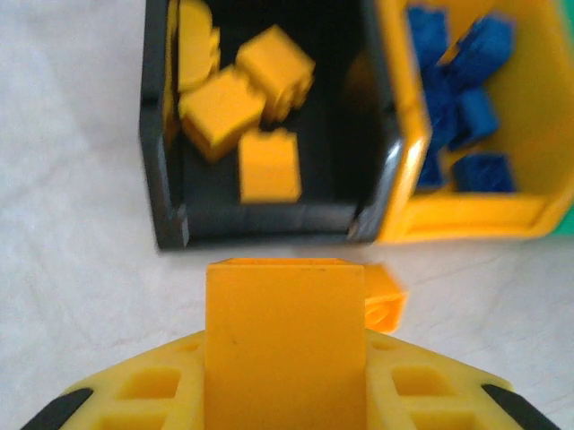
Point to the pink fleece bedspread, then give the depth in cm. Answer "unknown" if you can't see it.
unknown
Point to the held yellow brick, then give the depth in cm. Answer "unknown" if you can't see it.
284,304, 7 centimeters
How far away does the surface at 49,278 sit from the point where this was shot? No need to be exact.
Somewhere near 19 centimeters.
